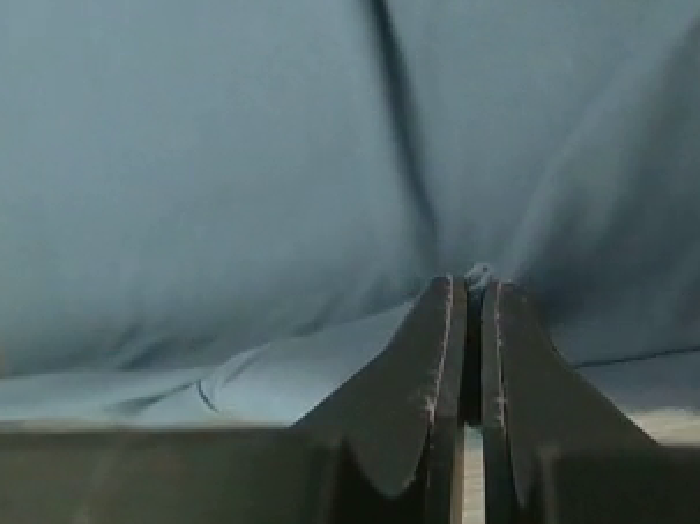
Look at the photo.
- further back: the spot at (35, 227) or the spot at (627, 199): the spot at (35, 227)
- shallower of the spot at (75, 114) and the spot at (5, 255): the spot at (75, 114)
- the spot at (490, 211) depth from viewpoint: 348mm
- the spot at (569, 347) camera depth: 323mm
